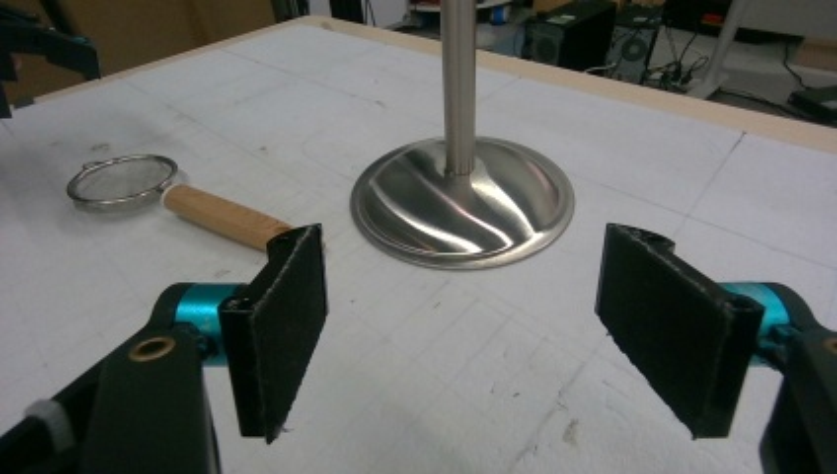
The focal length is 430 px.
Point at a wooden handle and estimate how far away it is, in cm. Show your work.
Location: (231, 220)
Edges: (219, 231), (231, 202)
Size in pixels = √((231 - 219)² + (231 - 202)²) = 31 px
Real size ≈ 2.0 cm
Depth = focal length × real size / size in pixels = 430 × 2.0 / 31 = 27.7 cm
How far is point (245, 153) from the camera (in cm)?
35.6
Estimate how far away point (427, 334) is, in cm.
20.4
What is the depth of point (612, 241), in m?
0.10
